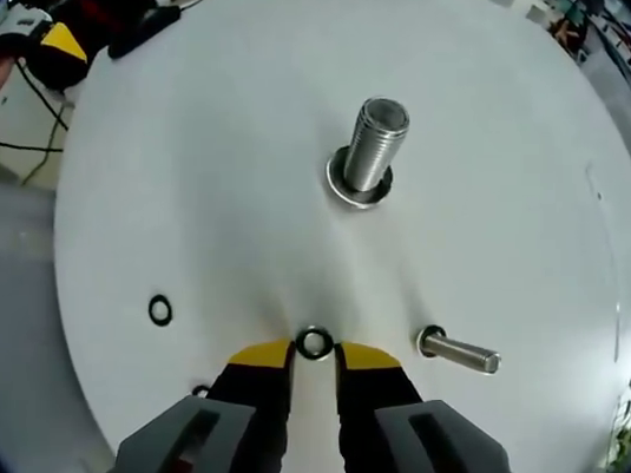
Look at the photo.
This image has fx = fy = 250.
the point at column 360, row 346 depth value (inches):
3.9
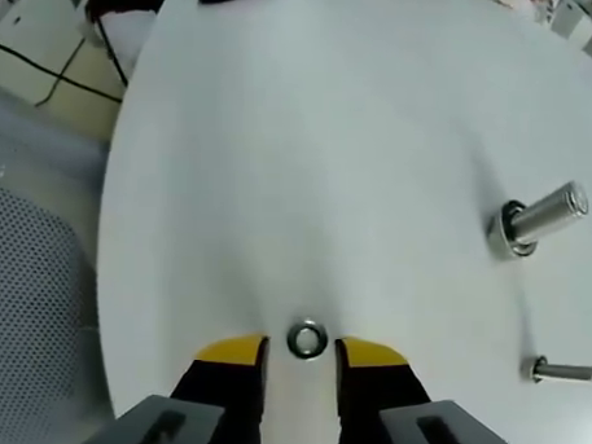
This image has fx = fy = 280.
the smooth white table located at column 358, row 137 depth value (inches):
6.2
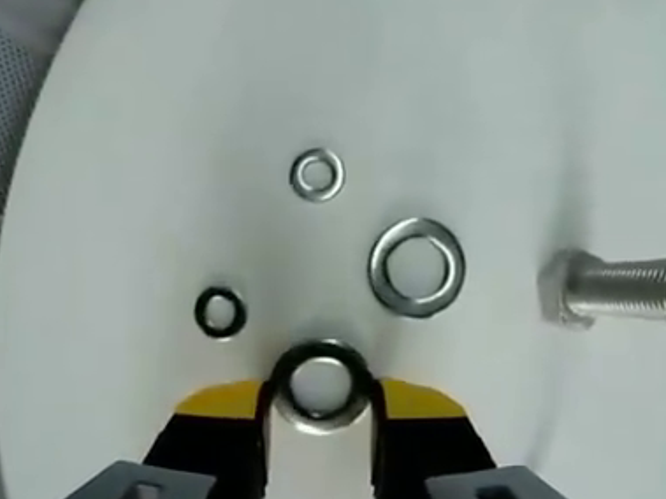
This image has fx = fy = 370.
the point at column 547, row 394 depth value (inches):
5.0
